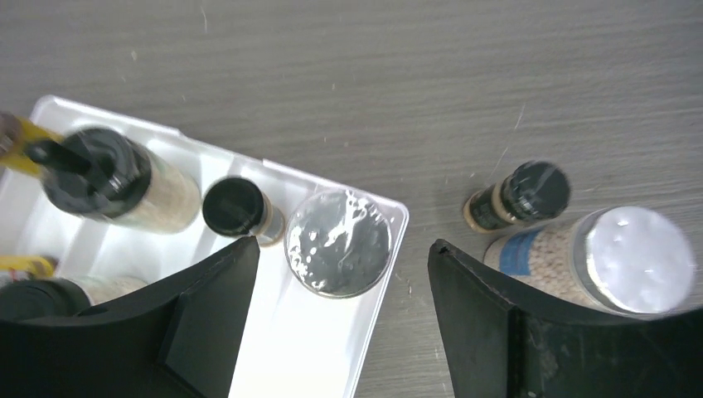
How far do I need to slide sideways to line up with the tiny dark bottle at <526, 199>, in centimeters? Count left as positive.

-12.1

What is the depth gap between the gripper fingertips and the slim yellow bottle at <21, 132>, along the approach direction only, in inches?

4.7

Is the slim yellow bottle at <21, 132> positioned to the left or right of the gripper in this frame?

left

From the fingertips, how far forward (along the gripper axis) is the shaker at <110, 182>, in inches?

3.1

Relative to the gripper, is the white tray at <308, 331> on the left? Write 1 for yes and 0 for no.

1

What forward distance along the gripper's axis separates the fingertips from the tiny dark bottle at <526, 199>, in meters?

0.071

